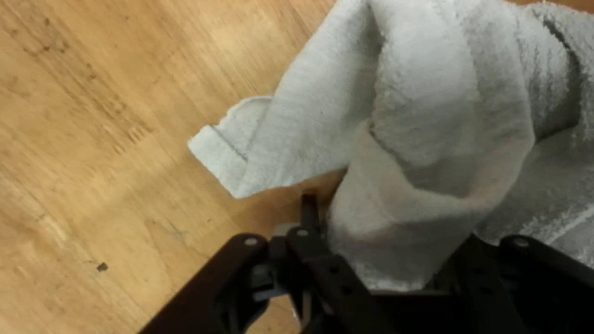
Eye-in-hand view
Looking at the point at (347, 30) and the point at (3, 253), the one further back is the point at (3, 253).
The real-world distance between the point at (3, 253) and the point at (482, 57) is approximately 25 centimetres.
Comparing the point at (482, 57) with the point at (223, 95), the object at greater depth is the point at (223, 95).
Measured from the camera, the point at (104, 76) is 16 centimetres away.
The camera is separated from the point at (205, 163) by 17 centimetres.
